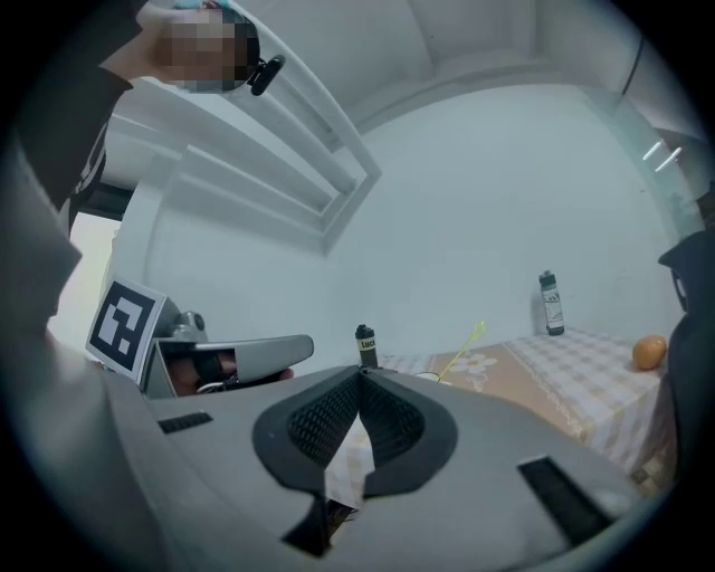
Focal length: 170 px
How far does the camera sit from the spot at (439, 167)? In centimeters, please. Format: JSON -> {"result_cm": 81.9}
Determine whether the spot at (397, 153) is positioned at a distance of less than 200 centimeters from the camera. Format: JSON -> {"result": true}
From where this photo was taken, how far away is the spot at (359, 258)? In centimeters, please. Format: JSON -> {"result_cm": 103.0}
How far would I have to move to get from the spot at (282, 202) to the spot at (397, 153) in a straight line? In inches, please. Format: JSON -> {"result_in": 32.6}
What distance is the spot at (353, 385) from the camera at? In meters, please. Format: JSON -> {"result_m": 0.096}
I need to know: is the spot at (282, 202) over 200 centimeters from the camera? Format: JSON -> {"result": false}
